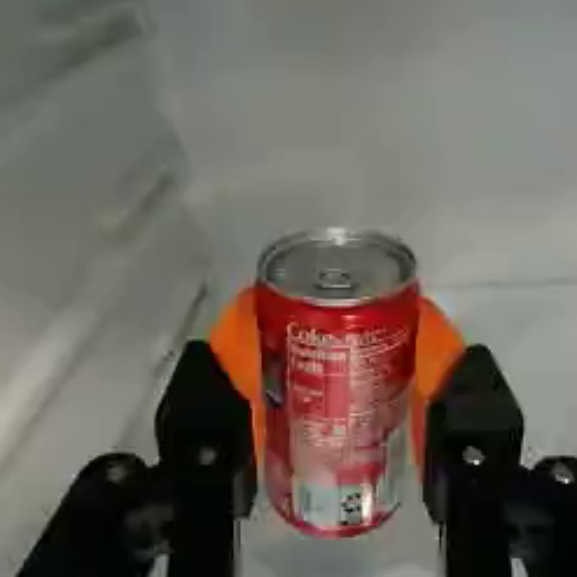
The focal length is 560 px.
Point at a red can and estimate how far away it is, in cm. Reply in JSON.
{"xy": [335, 290], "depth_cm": 17.5}
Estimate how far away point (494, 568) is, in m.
0.102
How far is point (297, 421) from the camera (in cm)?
18.7
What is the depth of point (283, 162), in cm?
34.9
